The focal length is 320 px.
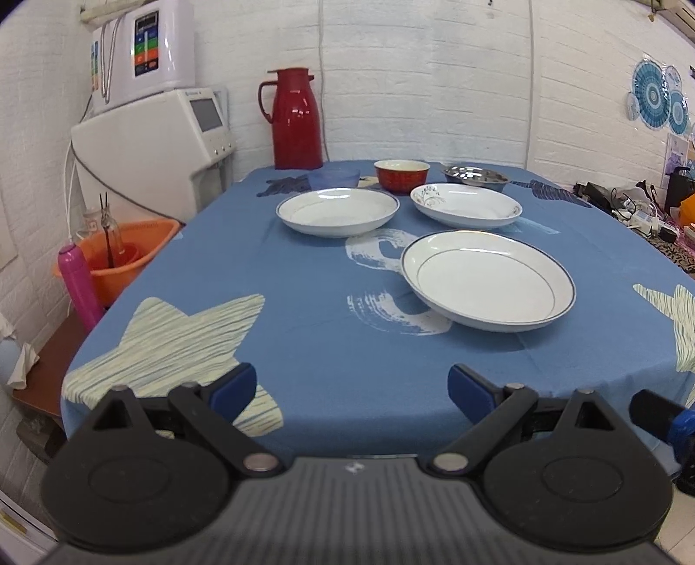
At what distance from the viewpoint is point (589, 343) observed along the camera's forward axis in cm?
23.7

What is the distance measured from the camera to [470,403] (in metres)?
0.116

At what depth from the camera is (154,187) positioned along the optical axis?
689mm

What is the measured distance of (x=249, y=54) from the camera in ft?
2.375

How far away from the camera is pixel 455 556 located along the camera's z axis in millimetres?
35

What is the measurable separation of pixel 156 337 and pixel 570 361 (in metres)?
0.367

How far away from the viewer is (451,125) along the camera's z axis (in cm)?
87.7

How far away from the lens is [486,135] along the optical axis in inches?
35.12

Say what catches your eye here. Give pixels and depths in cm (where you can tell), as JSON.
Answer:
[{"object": "red bowl", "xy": [402, 175], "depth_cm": 55.0}, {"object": "floral plate", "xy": [467, 205], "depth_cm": 52.1}, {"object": "steel bowl", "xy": [476, 176]}, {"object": "large rimmed plate", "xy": [489, 280], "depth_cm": 31.7}, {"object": "blue tablecloth", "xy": [304, 278], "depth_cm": 34.0}]

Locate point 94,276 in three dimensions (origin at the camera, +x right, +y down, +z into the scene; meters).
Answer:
(-0.548, -0.024, 0.508)

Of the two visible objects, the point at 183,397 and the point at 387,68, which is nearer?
the point at 183,397

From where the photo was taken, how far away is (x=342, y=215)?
476 mm

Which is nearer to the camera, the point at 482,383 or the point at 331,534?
the point at 331,534

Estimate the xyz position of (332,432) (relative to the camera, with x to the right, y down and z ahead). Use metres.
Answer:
(-0.017, 0.094, 0.196)

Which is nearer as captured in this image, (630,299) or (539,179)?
(630,299)

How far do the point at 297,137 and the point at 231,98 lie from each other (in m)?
0.277

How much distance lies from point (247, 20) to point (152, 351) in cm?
94.7

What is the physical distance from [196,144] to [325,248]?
519mm
